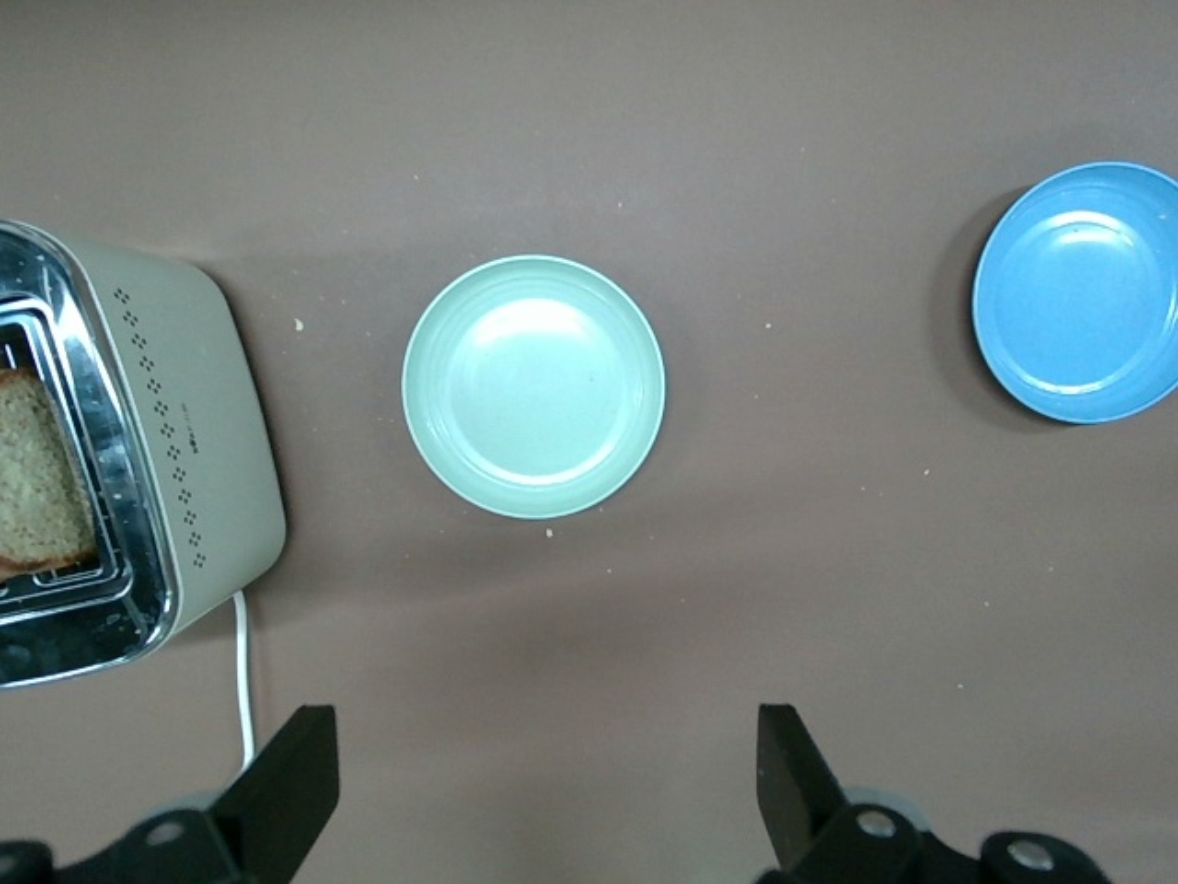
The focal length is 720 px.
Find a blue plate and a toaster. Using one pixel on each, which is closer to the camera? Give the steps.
Blue plate: pixel (1077, 267), depth ≈ 55.8 cm
Toaster: pixel (129, 339), depth ≈ 39.8 cm
Depths: 39.8 < 55.8
Answer: toaster
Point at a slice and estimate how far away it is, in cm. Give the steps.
Pixel: (46, 523)
Edge pixels: (47, 391), (47, 568)
Span in the image = 568 - 391 = 177 px
Actual span ≈ 9.6 cm
Distance from the camera = focal length · actual span / span in the image = 720 · 9.6 / 177 = 39.1 cm
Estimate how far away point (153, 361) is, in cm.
41.6
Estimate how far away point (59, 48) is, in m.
0.52
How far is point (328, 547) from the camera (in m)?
0.57
